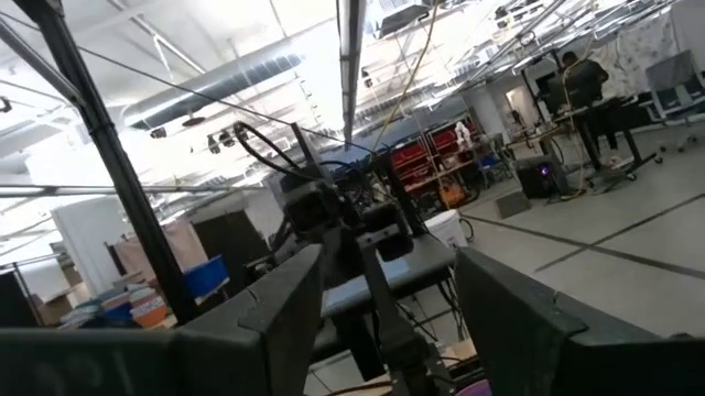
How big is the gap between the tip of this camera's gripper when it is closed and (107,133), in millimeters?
748

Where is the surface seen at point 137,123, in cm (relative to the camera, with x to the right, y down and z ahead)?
(-218.0, -76.0, 351.2)

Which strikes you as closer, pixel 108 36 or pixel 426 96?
pixel 108 36

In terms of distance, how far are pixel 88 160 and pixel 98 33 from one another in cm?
129.5

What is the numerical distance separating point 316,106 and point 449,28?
2.167 meters

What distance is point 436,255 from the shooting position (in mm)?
1167

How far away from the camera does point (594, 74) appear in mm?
4420

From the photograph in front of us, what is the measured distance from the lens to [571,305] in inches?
2.67

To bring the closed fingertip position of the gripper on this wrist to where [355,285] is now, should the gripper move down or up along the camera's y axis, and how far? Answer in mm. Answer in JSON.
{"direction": "down", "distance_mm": 272}

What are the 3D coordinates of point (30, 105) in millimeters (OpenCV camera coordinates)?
(-2676, -781, 2890)

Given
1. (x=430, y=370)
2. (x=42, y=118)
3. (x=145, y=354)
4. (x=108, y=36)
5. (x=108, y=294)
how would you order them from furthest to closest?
(x=42, y=118), (x=108, y=36), (x=108, y=294), (x=430, y=370), (x=145, y=354)

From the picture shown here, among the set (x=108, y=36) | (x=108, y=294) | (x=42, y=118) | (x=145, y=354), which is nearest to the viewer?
(x=145, y=354)

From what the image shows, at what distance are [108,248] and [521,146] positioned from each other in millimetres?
5590

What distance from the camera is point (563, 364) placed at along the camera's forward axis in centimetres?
6.0

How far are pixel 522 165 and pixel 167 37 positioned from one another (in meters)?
4.706

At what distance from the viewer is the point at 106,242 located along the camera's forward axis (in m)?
3.536

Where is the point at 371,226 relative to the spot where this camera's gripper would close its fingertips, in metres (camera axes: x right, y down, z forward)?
(0.008, 0.012, 0.308)

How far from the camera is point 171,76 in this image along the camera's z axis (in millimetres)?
3466

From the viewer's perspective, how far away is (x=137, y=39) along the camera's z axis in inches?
110.08

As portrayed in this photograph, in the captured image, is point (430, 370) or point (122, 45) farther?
point (122, 45)

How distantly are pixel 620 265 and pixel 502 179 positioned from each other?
309.1 cm

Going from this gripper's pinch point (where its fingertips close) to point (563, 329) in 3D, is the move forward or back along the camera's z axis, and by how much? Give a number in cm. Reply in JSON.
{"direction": "back", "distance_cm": 4.9}

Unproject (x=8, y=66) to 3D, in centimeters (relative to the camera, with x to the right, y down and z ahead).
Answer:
(-241.9, -92.9, 245.4)

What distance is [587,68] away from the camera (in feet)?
14.535

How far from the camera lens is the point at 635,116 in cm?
465.1

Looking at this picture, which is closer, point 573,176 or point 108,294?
point 108,294

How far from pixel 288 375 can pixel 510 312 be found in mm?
49
